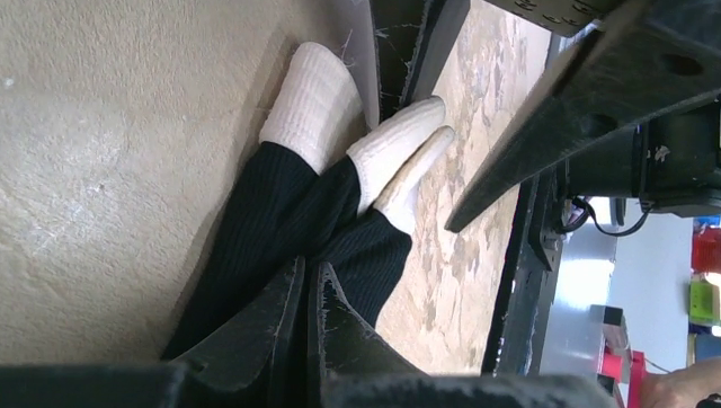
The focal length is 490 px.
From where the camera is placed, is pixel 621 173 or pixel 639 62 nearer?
pixel 639 62

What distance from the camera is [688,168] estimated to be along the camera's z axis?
0.375 m

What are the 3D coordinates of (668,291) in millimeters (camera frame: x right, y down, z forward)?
(1371, 388, 2245)

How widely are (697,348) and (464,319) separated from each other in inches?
101.69

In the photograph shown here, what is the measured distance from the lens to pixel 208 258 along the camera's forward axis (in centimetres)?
13.1

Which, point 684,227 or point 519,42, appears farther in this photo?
point 684,227

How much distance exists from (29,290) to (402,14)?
106mm

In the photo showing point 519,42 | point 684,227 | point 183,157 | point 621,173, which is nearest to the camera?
point 183,157

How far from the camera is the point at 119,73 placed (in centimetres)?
10.6

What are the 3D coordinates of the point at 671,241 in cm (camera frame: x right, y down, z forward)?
(142.8, 17.2, 230.6)

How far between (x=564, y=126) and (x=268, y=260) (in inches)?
3.44

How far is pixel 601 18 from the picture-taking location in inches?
5.27

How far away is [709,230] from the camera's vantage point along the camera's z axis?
8.014 ft

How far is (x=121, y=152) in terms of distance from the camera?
0.354 feet

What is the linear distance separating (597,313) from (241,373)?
2.629 ft

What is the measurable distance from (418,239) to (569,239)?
1.178ft

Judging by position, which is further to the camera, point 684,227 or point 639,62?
point 684,227

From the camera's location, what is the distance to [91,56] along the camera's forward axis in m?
0.101

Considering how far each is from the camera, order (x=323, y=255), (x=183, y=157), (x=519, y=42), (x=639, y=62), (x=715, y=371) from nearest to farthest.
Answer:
(x=639, y=62) → (x=183, y=157) → (x=323, y=255) → (x=519, y=42) → (x=715, y=371)

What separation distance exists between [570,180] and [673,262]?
88.63 inches

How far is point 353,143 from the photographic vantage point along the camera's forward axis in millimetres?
163

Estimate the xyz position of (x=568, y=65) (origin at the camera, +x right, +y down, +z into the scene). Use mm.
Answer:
(51, -34, 122)

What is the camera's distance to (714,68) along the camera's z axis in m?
0.087
